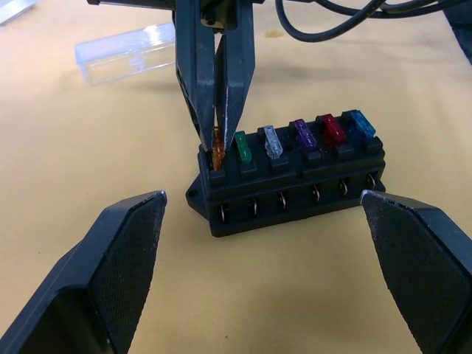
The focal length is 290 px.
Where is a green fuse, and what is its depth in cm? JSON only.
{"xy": [240, 136], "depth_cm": 15.0}
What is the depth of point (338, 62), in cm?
24.9
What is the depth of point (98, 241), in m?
0.07
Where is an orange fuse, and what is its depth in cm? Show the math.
Position in the image: (218, 147)
Endpoints: (218, 128), (218, 169)
Span in the image = 169 - 128 = 41 px
Physical span: about 2.0 cm
Distance from the camera = focal length * physical span / span in the image = 290 * 2.0 / 41 = 14.1 cm
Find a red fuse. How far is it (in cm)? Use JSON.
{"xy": [335, 136], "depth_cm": 14.7}
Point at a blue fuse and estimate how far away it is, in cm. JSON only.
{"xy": [274, 149], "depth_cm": 14.6}
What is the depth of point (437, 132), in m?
0.19
